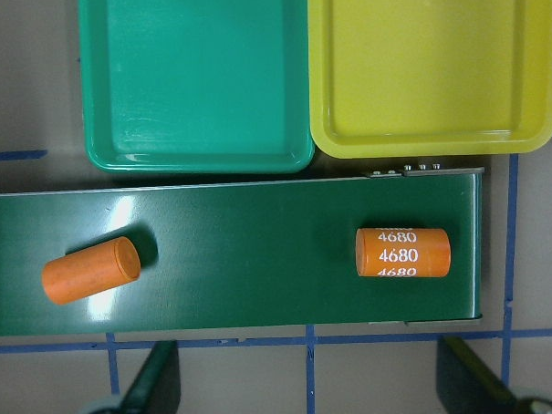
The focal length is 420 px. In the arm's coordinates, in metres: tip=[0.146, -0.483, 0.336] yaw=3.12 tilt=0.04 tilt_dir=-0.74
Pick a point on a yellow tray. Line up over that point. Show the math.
Yellow tray: pixel (431, 65)
Spot straight below the gripper: (294, 234)
Error right in the picture ≈ 0.156 m
Error up in the picture ≈ 0.181 m
Picture right, in the arm's axes = (cos(yaw), sin(yaw)) = (cos(3.12), sin(3.12)) = (-1.000, 0.022)
Picture up, in the arm's axes = (-sin(yaw), cos(yaw)) = (-0.022, -1.000)
Move = error right × picture right + error up × picture up = 0.156 × (-1.000, 0.022) + 0.181 × (-0.022, -1.000) = (-0.160, -0.178) m
New position = tip + move = (0.146, -0.483) + (-0.160, -0.178) = (-0.014, -0.661) m
Distance to move = √((-0.160)² + (-0.178)²) = 0.239 m
Lined up before the move (within 0.02 m)? 0.239 ≥ 0.02, so no
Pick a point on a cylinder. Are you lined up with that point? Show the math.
Cylinder: pixel (106, 265)
Spot straight below the gripper: (294, 234)
Error right in the picture ≈ -0.185 m
Error up in the picture ≈ -0.024 m
Picture right, in the arm's axes = (cos(yaw), sin(yaw)) = (cos(3.12), sin(3.12)) = (-1.000, 0.022)
Picture up, in the arm's axes = (-sin(yaw), cos(yaw)) = (-0.022, -1.000)
Move = error right × picture right + error up × picture up = -0.185 × (-1.000, 0.022) + (-0.024) × (-0.022, -1.000) = (0.186, 0.020) m
New position = tip + move = (0.146, -0.483) + (0.186, 0.020) = (0.332, -0.463) m
Distance to move = √(0.186² + 0.020²) = 0.187 m
Lined up (within 0.02 m)? 0.187 ≥ 0.02, so no
